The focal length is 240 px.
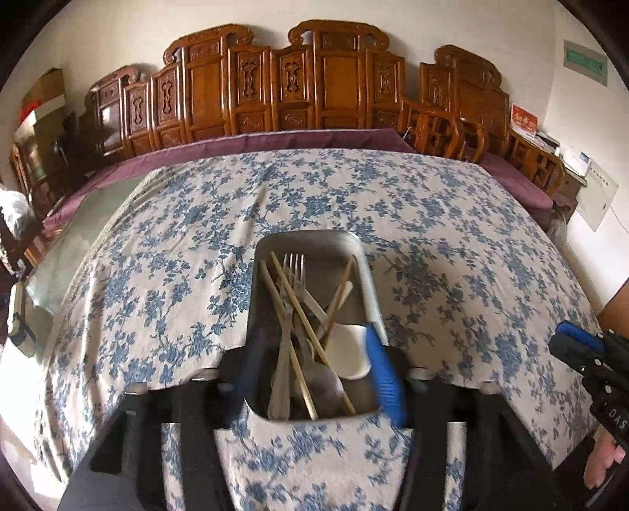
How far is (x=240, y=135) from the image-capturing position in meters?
1.052

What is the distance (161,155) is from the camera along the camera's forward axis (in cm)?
97.9

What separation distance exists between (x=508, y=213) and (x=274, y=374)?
2.027 ft

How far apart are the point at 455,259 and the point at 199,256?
39.6 centimetres

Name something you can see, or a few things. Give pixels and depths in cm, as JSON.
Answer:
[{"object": "white spoon", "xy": [350, 350], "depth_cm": 22.7}, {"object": "fork", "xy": [296, 271], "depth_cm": 27.3}, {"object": "grey metal tray", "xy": [315, 240], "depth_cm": 29.7}]

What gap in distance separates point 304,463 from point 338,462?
3.1cm

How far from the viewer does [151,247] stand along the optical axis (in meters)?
0.353

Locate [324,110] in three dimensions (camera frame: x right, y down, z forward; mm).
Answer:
(55, -808, 1053)

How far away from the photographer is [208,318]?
268 mm

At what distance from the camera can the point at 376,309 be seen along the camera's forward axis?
0.223m

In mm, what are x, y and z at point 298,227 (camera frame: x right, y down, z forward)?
(-25, -63, 380)

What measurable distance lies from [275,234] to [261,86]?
1.132 meters

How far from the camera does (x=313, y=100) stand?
1018 millimetres

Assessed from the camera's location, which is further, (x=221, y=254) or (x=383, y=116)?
(x=383, y=116)

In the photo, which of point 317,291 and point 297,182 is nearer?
point 317,291

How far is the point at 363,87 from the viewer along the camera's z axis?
97.8cm

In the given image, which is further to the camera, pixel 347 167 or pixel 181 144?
pixel 181 144

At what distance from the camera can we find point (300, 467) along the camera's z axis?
0.536 feet
